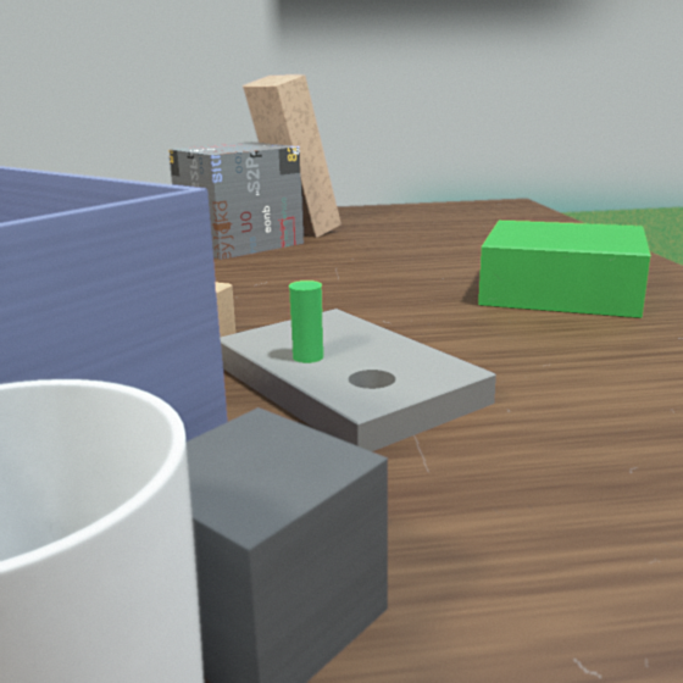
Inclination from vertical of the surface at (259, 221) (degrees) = 0
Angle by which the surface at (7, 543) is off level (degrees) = 88
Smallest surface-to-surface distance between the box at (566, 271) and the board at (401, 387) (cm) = 8
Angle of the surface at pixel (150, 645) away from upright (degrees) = 2
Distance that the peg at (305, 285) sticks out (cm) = 3
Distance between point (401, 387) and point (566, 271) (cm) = 14
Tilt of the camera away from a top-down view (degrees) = 69
